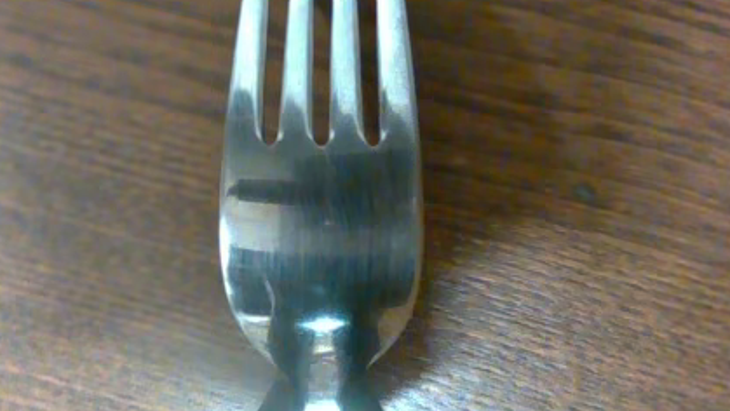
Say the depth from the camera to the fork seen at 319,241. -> ~7.8 cm.
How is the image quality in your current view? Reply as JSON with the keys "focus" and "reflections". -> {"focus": "somewhat soft", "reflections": "bright highlights on the metal and a glare on the surface"}
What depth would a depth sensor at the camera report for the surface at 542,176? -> ~9.0 cm.
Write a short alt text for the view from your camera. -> A shiny metal fork lies on a brown wood-grain surface.
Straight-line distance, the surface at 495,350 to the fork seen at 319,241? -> ~3.9 cm.
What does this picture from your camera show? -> It shows a close-up of a silver-coloured four-tined fork on a brown wood-grain surface, with the tine tips and most of the handle out of frame.
